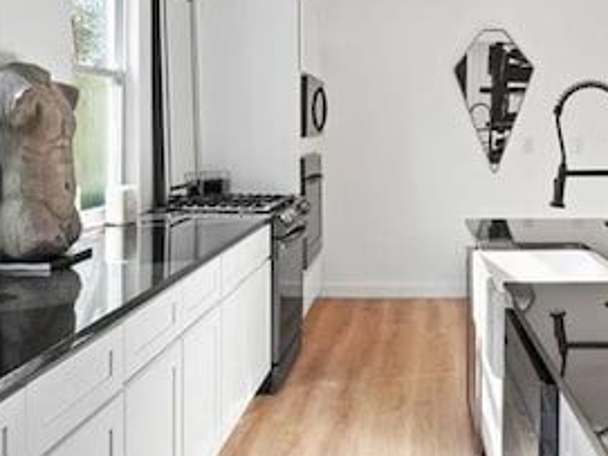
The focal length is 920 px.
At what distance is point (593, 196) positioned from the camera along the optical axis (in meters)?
7.02

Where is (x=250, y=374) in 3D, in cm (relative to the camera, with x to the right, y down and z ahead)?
(-22, 63, 414)

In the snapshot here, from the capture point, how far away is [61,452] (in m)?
1.99

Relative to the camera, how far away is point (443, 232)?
23.3 feet

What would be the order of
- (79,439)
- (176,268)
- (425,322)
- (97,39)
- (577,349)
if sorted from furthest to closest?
(425,322) > (97,39) > (176,268) > (79,439) > (577,349)

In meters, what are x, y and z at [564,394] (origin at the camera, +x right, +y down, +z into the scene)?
(0.42, 0.27, 1.45)

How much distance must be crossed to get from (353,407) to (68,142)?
6.71 feet

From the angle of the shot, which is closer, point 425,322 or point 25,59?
point 25,59

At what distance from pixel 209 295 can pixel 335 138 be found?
12.8 ft

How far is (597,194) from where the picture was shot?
702cm

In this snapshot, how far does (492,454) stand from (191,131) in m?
2.94

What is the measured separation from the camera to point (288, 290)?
4890mm

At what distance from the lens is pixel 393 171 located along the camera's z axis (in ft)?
23.3

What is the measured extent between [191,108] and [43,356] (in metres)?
3.67

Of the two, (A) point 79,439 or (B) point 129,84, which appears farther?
(B) point 129,84

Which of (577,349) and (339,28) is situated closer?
(577,349)

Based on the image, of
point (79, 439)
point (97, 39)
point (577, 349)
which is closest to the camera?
point (577, 349)

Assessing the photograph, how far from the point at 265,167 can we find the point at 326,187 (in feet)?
5.06

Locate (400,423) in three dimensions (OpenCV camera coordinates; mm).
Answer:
(435, 857, 4123)

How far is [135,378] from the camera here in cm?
251

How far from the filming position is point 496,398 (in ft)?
9.87

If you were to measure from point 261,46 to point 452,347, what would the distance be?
215cm

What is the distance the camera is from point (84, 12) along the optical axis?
408 centimetres
